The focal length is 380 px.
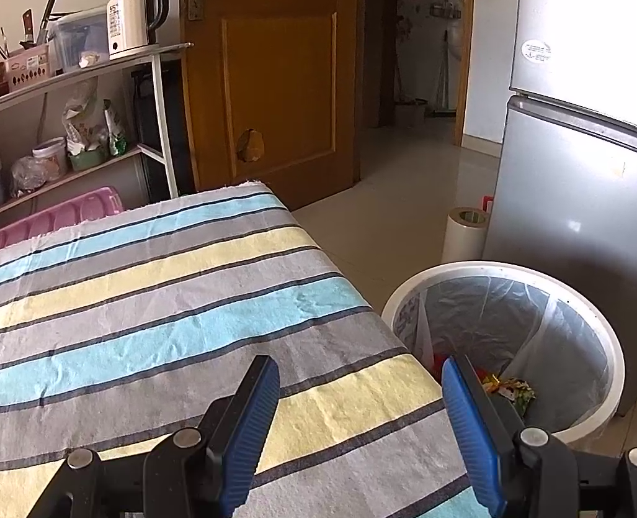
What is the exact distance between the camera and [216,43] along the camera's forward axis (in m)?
1.062

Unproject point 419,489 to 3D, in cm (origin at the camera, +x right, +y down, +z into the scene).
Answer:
(4.9, 11.8, 16.4)

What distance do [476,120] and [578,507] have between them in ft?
8.730

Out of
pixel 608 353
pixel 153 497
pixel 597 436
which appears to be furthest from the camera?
pixel 608 353

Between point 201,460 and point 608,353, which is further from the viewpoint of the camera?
point 608,353

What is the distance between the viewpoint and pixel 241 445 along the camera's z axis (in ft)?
0.269

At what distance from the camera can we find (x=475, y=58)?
2094 millimetres

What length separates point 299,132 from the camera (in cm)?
145.5

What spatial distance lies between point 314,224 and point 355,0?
38.12 inches

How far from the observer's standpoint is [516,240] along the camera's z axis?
0.698m

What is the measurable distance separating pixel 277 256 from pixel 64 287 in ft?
0.750

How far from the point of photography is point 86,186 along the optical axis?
45.52 inches

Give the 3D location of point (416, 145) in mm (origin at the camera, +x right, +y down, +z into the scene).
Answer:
(651, -776, 2444)

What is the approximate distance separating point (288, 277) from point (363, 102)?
9.102 feet

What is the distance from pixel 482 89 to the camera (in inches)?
84.96

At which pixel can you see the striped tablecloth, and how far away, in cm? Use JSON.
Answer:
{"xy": [120, 327], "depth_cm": 28.0}

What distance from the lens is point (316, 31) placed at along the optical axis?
1287 mm

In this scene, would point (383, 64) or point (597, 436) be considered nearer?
point (597, 436)
